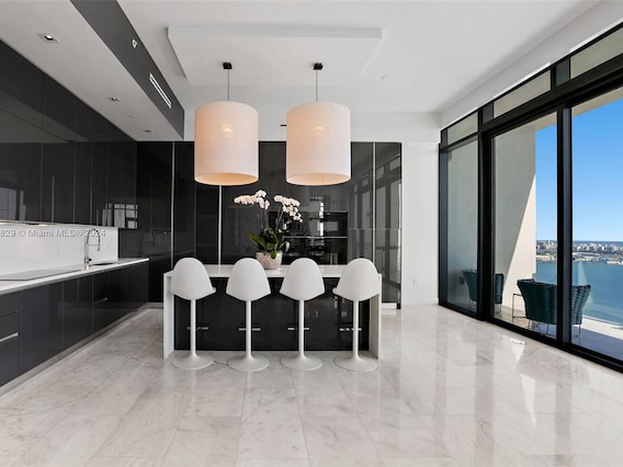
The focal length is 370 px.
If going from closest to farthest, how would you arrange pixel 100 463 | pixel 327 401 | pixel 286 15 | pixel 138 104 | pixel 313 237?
pixel 100 463 < pixel 327 401 < pixel 286 15 < pixel 138 104 < pixel 313 237

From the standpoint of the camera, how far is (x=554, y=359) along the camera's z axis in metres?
3.36

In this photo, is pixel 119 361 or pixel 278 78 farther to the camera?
pixel 278 78

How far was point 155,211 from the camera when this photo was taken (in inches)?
222

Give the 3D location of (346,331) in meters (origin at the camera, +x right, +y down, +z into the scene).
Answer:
(0.34, 0.96, 3.63)

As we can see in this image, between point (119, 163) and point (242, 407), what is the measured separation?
3686mm

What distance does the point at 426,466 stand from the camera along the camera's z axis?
181cm

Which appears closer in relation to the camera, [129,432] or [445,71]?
[129,432]

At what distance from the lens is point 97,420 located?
224 centimetres

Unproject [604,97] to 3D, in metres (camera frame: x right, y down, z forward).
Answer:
(2.62, -1.22, 3.29)

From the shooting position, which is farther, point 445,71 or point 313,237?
point 313,237

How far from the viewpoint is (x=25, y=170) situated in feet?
9.59

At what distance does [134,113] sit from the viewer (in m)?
4.24

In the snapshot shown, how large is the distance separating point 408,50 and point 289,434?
12.1 ft

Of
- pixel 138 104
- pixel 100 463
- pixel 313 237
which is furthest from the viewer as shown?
pixel 313 237

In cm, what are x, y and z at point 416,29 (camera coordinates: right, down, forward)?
(97, -190, 344)

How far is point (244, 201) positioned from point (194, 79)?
5.31ft

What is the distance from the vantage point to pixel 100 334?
13.2 feet

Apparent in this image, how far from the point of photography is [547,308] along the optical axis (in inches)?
151

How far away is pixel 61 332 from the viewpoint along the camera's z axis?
10.5 feet

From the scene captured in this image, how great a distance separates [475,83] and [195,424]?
4884 mm

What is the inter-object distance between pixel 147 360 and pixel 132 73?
254cm

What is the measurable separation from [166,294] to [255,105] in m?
3.26
